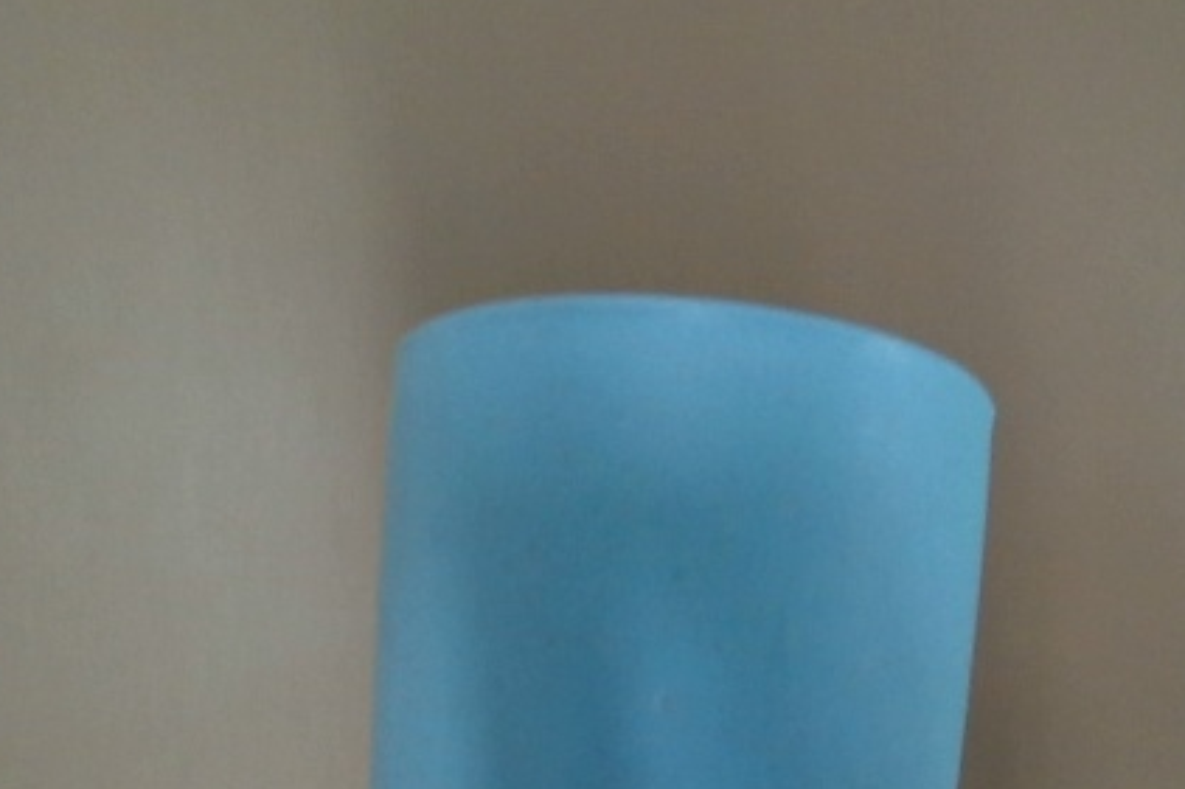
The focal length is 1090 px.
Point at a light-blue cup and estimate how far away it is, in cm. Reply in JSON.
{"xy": [686, 523], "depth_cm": 12.8}
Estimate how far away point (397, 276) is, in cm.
35.4
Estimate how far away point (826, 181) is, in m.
0.391
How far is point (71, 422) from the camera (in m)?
0.332
